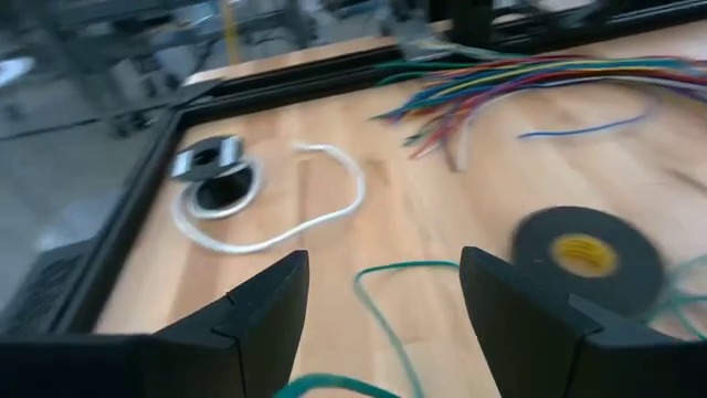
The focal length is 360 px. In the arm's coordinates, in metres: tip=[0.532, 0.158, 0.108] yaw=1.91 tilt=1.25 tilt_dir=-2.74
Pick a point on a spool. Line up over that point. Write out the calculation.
Spool: pixel (582, 250)
Spot straight below the gripper: below the image
Gap right in the image ≈ 0.108 m
Gap up in the image ≈ 0.073 m
Image right, in the arm's axes = (cos(yaw), sin(yaw)) = (cos(1.91), sin(1.91)) = (-0.333, 0.943)
Image up, in the arm's axes = (-sin(yaw), cos(yaw)) = (-0.943, -0.333)
Move = gap right * image right + gap up * image up = 0.108 * (-0.333, 0.943) + 0.073 * (-0.943, -0.333) = (-0.105, 0.078) m
New position = tip + move = (0.532, 0.158) + (-0.105, 0.078) = (0.427, 0.236) m
Distance to move = sqrt((-0.105)^2 + 0.078^2) = 0.131 m
Lined up before moving (within 0.02 m)? 0.131 >= 0.02, so no
